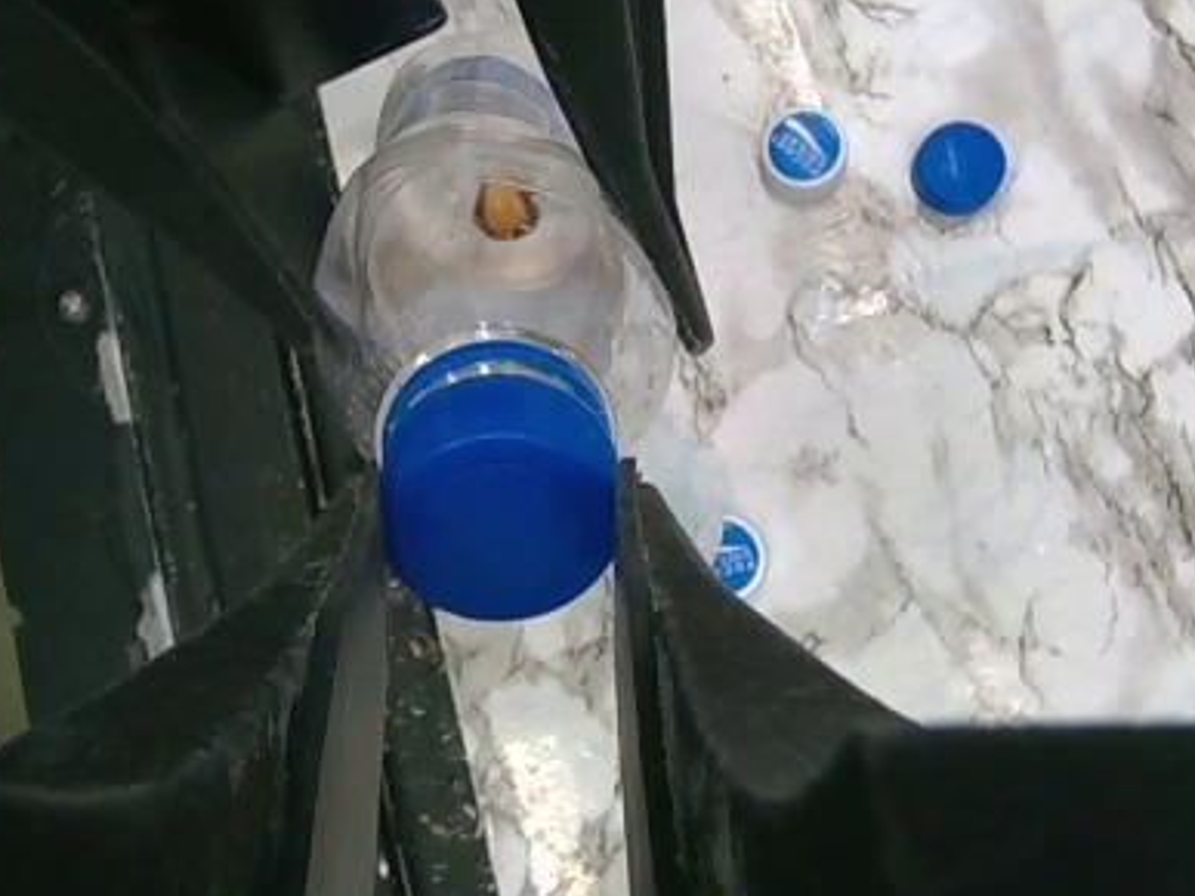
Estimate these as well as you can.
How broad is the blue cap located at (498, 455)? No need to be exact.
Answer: about 3 centimeters
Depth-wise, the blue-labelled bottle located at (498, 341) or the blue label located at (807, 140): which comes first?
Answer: the blue-labelled bottle
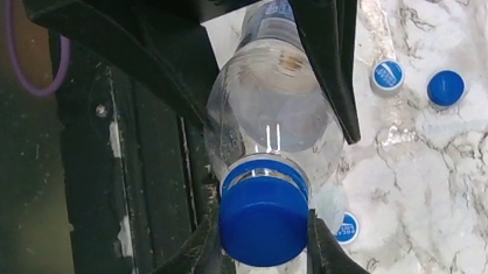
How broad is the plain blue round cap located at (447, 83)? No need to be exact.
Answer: about 3 centimeters
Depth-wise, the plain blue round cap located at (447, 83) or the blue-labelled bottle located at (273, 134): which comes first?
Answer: the blue-labelled bottle
